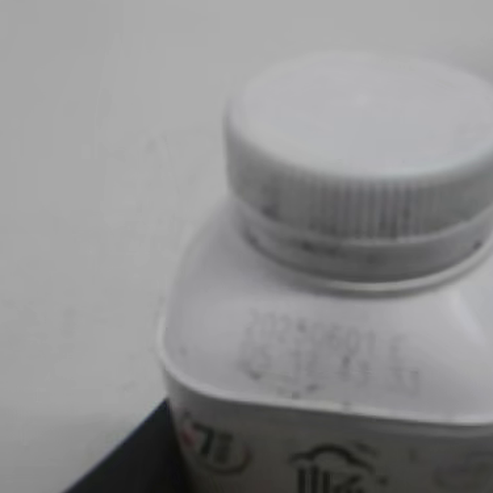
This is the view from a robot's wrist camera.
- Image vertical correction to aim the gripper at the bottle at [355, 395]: Up.
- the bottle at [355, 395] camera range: 0.077 meters.
